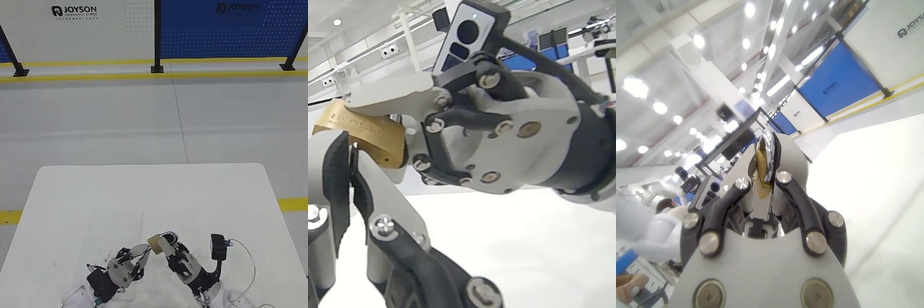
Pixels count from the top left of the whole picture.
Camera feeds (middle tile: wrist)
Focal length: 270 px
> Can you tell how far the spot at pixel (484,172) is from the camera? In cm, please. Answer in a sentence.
I'd estimate 18.0 centimetres.
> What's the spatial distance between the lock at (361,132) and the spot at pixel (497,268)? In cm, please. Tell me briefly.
Around 33.7 centimetres, point to point.
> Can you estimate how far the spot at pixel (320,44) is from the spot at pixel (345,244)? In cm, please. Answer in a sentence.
My estimate is 879.0 centimetres.
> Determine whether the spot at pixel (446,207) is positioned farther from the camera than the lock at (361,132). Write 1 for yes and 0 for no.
1
